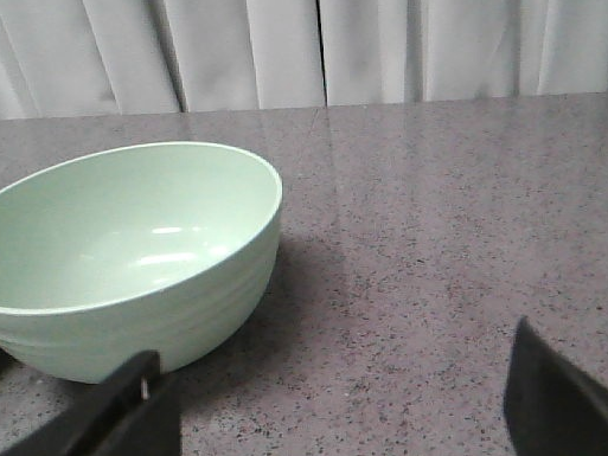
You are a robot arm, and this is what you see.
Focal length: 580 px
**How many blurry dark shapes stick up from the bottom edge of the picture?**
Two dark shapes.

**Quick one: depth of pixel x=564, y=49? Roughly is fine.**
Pixel x=564, y=49 sits about 0.69 meters away.

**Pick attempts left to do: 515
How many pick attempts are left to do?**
515 pick attempts.

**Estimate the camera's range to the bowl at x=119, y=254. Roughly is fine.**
I'd estimate 0.45 meters.

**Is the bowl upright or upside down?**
The bowl is upright, with its open side facing up.

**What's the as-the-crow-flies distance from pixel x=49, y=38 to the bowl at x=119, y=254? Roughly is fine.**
Estimated: 0.46 meters.

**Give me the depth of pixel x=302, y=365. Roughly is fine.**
Roughly 0.36 meters.

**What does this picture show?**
A pale green bowl sits on a speckled brownish surface in front of a pale, pleated backdrop, with two blurry dark shapes at the bottom edge.

